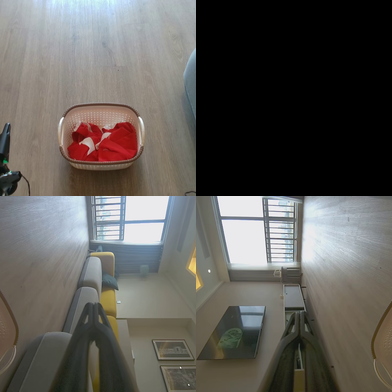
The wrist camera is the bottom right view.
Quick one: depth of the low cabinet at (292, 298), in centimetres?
235.9 cm

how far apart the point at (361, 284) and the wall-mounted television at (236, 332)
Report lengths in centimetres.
194.8 cm

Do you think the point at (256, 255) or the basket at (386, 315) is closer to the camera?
The basket at (386, 315)

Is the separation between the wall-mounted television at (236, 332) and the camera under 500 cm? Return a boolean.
True

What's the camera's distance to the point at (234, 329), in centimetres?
217.4 cm

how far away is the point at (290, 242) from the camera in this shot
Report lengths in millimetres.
3598 mm

